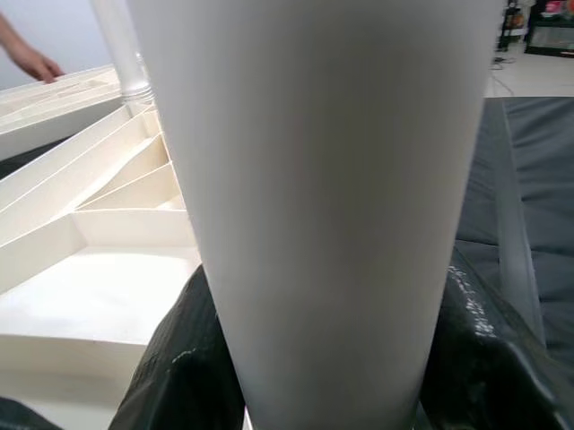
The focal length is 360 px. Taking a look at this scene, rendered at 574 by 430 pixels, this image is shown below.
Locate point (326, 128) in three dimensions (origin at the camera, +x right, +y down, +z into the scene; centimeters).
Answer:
(0.5, -0.9, 4.0)

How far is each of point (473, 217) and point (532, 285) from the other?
77mm

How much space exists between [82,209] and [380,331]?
256 millimetres

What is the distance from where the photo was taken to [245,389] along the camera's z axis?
0.206 ft

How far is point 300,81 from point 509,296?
0.229 m

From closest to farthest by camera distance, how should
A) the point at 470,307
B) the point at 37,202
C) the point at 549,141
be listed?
the point at 470,307
the point at 37,202
the point at 549,141

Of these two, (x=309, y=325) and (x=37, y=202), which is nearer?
(x=309, y=325)

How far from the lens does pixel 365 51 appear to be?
36mm

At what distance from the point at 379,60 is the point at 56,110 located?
0.556 m

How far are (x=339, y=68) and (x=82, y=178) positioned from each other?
1.080 ft

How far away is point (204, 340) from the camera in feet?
0.190

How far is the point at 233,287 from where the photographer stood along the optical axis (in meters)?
0.052

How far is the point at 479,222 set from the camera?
0.278 m

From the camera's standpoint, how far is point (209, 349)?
0.188 feet

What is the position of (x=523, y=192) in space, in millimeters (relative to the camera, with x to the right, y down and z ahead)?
(210, -12, 316)

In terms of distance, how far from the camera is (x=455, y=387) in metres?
0.059

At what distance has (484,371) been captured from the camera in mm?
56

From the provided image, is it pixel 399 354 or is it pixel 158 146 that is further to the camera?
pixel 158 146

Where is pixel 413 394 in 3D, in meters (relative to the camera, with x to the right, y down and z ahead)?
(0.022, 0.032, 0.061)

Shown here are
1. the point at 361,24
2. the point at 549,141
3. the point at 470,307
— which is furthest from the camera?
the point at 549,141

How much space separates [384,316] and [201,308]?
3.1 cm

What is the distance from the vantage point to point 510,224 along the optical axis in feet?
0.902

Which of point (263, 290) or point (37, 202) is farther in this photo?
point (37, 202)
